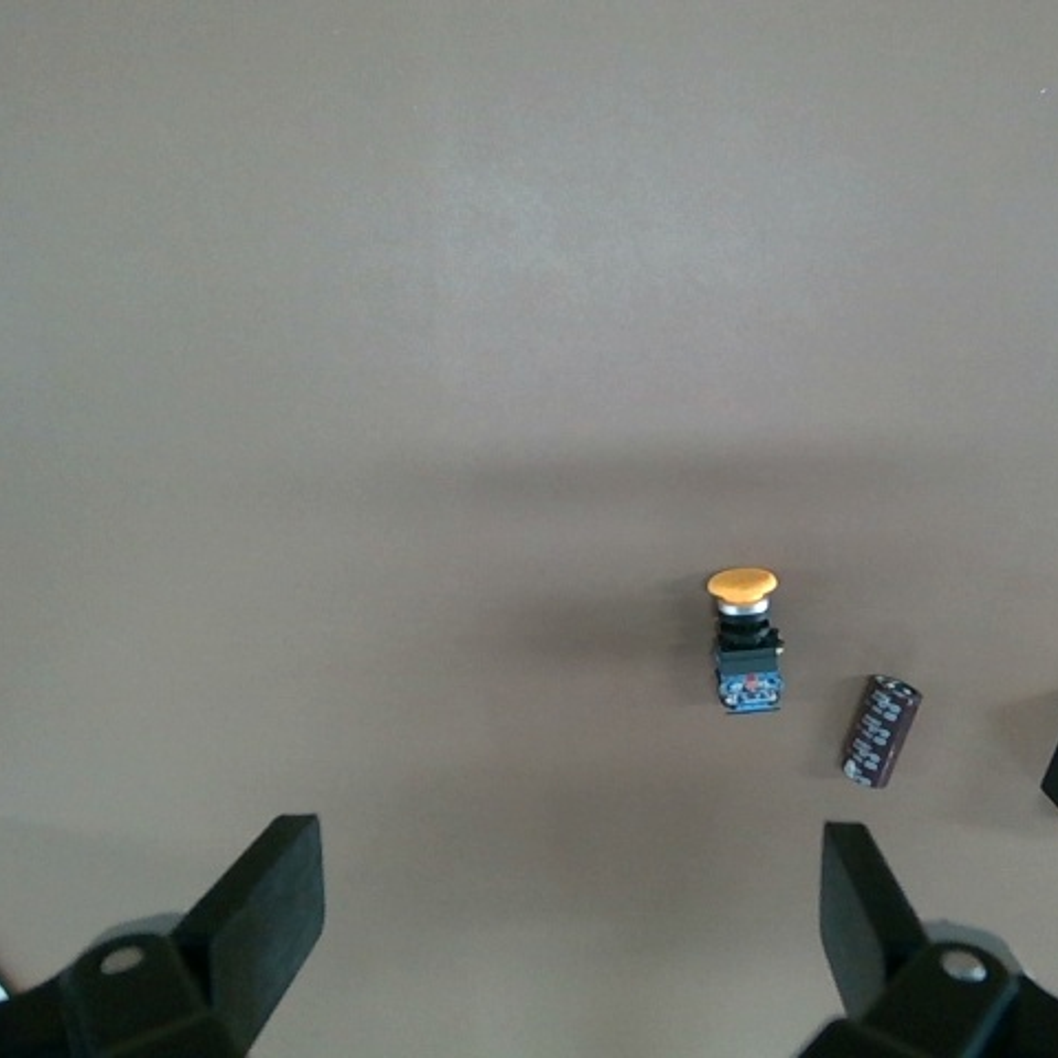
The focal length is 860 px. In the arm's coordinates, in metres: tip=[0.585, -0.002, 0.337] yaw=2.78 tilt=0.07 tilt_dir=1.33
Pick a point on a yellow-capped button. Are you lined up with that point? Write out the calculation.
Yellow-capped button: pixel (746, 585)
Going straight down, the gripper lands at: (606, 528)
Gap right in the picture ~ 0.077 m
Gap up in the picture ~ -0.030 m
Picture right, in the arm's axes = (cos(yaw), sin(yaw)) = (cos(2.78), sin(2.78)) = (-0.935, 0.354)
Picture up, in the arm's axes = (-sin(yaw), cos(yaw)) = (-0.354, -0.935)
Move = gap right * picture right + gap up * picture up = 0.077 * (-0.935, 0.354) + (-0.030) * (-0.354, -0.935) = (-0.061, 0.055) m
Goal = tip + move = (0.585, -0.002) + (-0.061, 0.055) = (0.524, 0.053) m
Length of the move = sqrt((-0.061)**2 + 0.055**2) = 0.082 m
Lined up (within 0.02 m)? 0.082 >= 0.02, so no
